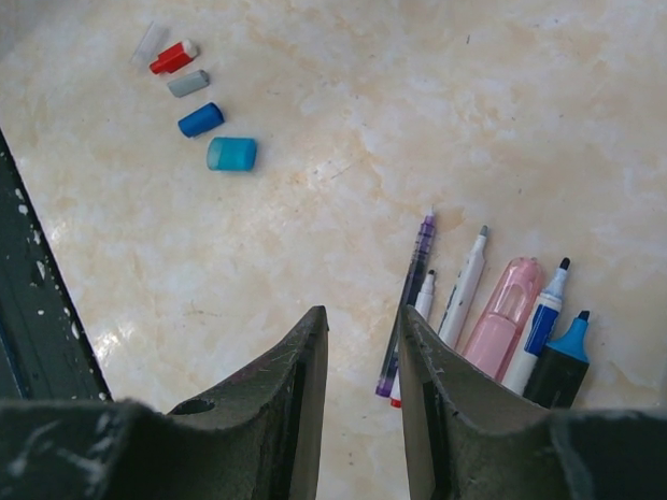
The point at (x=598, y=265) — depth?
Options: 477 millimeters | 257 millimeters
Answer:
257 millimeters
Identify whichever of the point at (x=582, y=333) and the point at (x=340, y=157) lies farther from the camera.
Options: the point at (x=582, y=333) | the point at (x=340, y=157)
Answer:
the point at (x=340, y=157)
Tell me how far into the scene the point at (x=183, y=261) sits, measured from the camera.
Options: 243 millimeters | 359 millimeters
Answer:
359 millimeters
